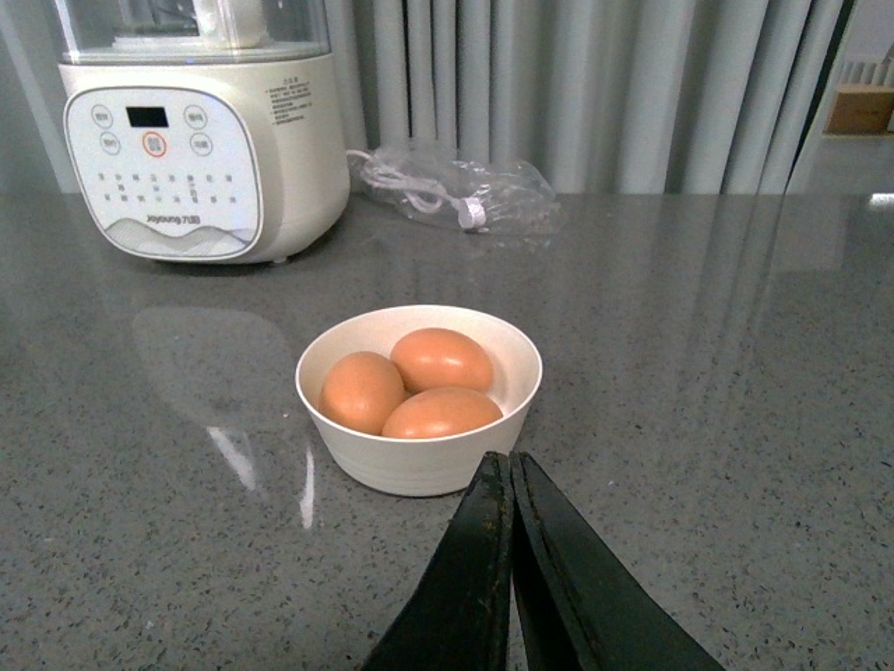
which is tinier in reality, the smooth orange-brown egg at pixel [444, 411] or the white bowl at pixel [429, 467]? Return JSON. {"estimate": "smooth orange-brown egg"}
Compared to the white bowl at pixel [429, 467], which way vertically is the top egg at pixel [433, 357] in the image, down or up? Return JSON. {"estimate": "up"}
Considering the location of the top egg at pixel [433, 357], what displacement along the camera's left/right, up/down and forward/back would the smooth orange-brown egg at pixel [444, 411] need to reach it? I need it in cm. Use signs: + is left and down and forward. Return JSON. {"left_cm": 0.6, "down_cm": -2.2, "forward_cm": 4.9}
